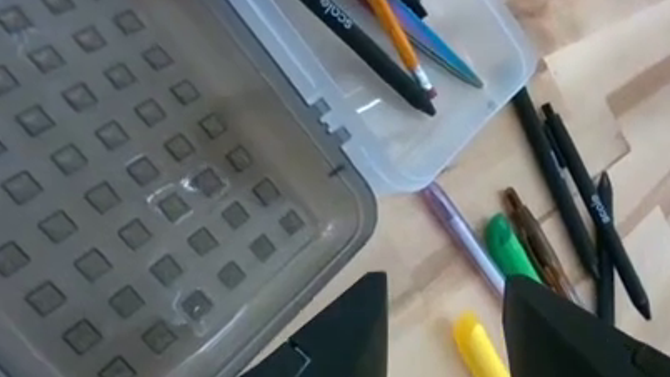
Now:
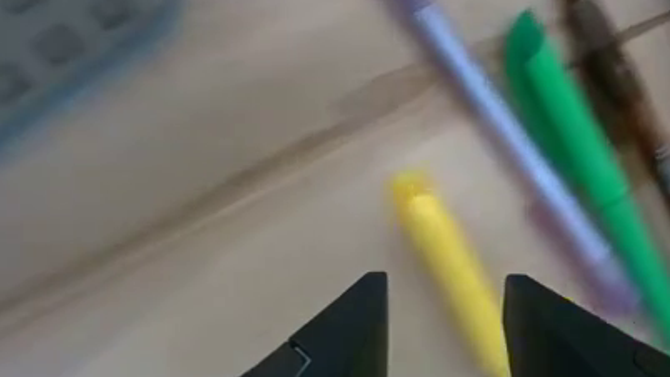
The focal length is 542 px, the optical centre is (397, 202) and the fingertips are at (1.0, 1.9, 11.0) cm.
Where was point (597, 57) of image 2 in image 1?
[530, 235]
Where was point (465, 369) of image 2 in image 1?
out of view
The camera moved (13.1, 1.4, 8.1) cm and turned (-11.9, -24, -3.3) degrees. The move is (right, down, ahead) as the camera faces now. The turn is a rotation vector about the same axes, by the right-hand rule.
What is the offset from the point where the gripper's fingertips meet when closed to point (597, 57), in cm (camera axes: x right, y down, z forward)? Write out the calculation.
Same point in image 1: (530, 235)
Lens distortion: small
With the camera's turn undone = (530, 235) rotated by (11.9, 24, 3.3) degrees = (821, 132)
Shift in x = 821 - 597 = 224 px
Pixels from centre = 821 - 397 = 424 px
Depth = (focal length · move right - pixels from centre · move ahead) / shift = (542 · 13.1 - 424 · 8.1) / 224 = (7100.2 - 3434.4) / 224 = 3665.8 / 224 = 16.4 cm
Right of the camera = (x - centre x) · depth / focal length = (597 - 397) · 16.4 / 542 = 6.1 cm
Down from the camera = (y - centre y) · depth / focal length = (57 - 202) · 16.4 / 542 = -4.4 cm
Offset = (right, down, depth) - fingertips = (6.1, -4.4, 16.4) - (1.0, 1.9, 11.0) = (5.1, -6.3, 5.4) cm
Is that point where the fingertips would close? no
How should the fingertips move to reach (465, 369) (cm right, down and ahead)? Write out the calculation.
Same point in image 1: out of view, so can't triangulate
Depth by eye ≈ 16.2 cm
Right of the camera = (x - centre x) · depth / focal length = (465 - 397) · 16.2 / 542 = 2.0 cm
Down from the camera = (y - centre y) · depth / focal length = (369 - 202) · 16.2 / 542 = 5.0 cm
Offset = (right, down, depth) - fingertips = (2.0, 5.0, 16.2) - (1.0, 1.9, 11.0) = (1.0, 3.1, 5.2) cm
Is that point where the fingertips would close? no
